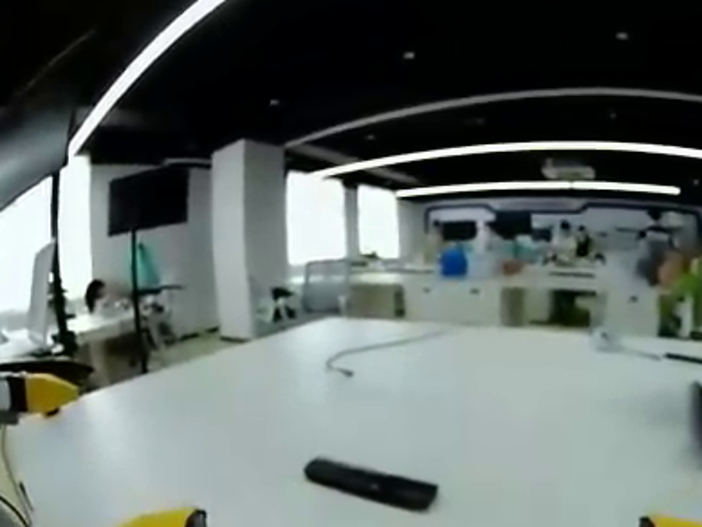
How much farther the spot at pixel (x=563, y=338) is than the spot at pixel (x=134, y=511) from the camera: 0.60 m.
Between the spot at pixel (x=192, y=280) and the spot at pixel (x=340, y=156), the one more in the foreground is the spot at pixel (x=192, y=280).
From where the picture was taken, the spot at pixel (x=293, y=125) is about 4.13 m away.
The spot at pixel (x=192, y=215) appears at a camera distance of 4.64 m.
